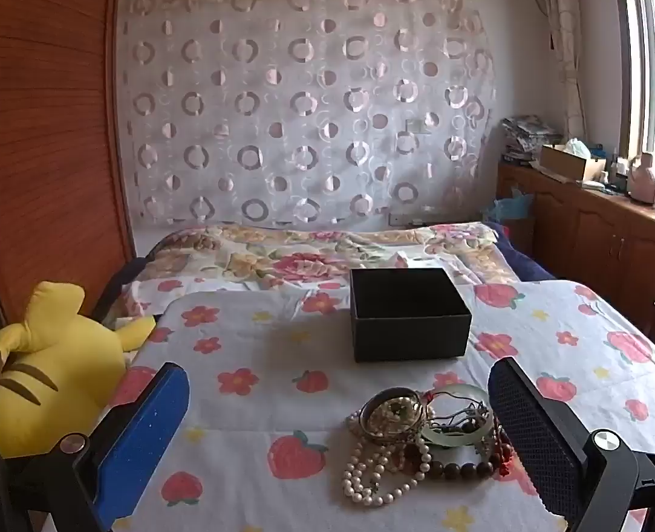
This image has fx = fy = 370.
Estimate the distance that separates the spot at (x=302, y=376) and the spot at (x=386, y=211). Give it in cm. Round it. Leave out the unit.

202

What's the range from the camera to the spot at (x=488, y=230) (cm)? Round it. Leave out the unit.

147

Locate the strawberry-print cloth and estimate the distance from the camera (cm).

(x=250, y=513), 23 centimeters

